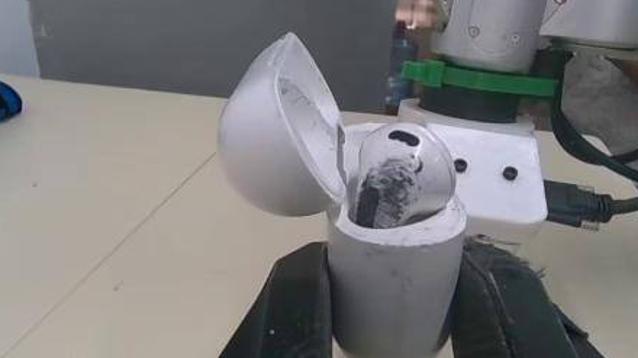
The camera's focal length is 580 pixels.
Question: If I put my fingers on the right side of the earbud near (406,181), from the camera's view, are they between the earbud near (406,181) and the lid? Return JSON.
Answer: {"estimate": "no"}

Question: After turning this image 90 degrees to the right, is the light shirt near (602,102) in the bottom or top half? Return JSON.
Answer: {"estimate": "bottom"}

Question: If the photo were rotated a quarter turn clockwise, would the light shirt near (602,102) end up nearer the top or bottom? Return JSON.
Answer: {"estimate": "bottom"}

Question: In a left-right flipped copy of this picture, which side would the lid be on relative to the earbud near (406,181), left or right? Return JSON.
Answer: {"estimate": "right"}

